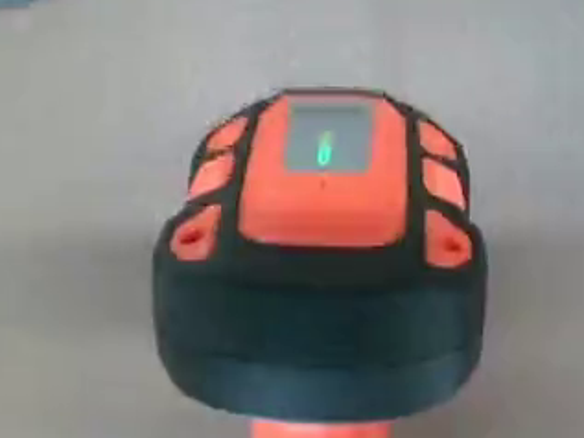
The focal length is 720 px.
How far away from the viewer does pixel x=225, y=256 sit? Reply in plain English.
129 mm or so.
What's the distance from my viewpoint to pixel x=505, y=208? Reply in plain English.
I'd say 216 mm.
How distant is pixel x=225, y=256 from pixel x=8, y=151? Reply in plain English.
124 mm
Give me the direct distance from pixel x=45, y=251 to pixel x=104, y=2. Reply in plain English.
About 76 mm, straight-line.
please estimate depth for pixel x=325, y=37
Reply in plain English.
About 218 mm.
